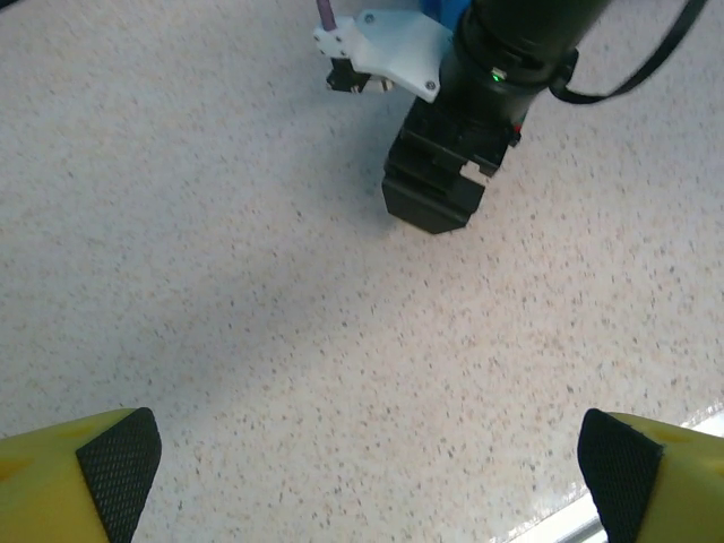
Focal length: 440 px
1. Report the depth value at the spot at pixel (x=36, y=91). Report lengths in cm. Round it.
46 centimeters.
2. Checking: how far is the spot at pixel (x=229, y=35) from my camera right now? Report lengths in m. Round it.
0.45 meters.
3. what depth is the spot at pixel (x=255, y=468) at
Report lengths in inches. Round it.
13 inches.
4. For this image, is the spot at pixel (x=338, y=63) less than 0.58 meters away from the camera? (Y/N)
Y.
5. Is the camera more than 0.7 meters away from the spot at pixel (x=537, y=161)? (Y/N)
N.
